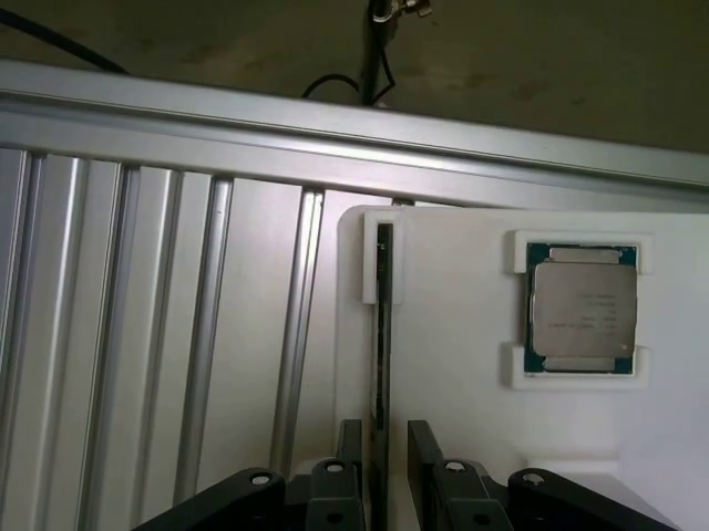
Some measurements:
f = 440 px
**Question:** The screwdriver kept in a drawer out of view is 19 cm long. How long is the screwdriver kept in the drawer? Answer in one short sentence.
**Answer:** The screwdriver is 19 cm long.

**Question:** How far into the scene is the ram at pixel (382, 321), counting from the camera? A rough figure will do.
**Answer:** 17 cm

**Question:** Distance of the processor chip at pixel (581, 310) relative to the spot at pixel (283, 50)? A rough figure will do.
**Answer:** 108 cm

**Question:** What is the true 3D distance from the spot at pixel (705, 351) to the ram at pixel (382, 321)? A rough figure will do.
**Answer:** 14 cm

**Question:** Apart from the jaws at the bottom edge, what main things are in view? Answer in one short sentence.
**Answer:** There is a processor chip, a plate with raised holders, a grooved metal surface and some cables.

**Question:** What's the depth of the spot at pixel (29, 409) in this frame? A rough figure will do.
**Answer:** 19 cm

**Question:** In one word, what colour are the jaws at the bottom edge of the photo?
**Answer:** Black

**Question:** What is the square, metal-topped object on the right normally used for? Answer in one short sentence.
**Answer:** It is used to carry out a computer's instructions.

